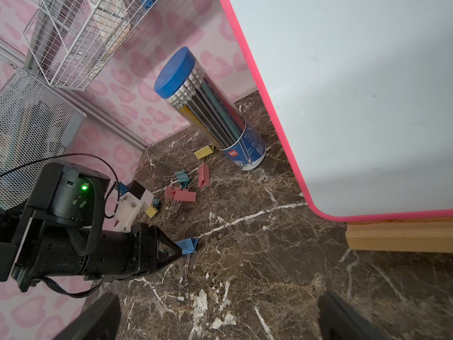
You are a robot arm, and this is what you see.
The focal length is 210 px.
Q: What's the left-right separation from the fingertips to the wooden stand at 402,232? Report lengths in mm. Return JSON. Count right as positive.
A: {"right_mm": 147}
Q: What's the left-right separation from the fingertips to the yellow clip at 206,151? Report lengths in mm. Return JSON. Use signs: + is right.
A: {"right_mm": -26}
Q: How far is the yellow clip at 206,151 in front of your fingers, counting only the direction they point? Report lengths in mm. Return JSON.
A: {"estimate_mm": 419}
